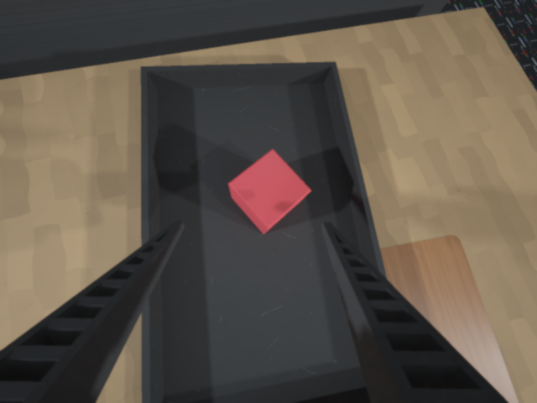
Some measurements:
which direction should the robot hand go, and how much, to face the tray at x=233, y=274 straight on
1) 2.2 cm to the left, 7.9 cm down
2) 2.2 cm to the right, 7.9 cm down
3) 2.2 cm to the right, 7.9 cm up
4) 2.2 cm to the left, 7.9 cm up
1
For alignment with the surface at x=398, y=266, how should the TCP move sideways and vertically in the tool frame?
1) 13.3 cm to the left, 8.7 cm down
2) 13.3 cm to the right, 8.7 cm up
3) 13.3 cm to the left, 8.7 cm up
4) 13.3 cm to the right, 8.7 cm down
4
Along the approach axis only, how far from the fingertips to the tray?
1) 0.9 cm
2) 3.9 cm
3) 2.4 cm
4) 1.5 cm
2
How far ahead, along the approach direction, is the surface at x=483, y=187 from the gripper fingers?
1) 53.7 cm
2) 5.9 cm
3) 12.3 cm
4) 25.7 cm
3
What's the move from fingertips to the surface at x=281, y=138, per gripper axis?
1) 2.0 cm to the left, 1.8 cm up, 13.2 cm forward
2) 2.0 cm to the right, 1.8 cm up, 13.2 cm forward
2
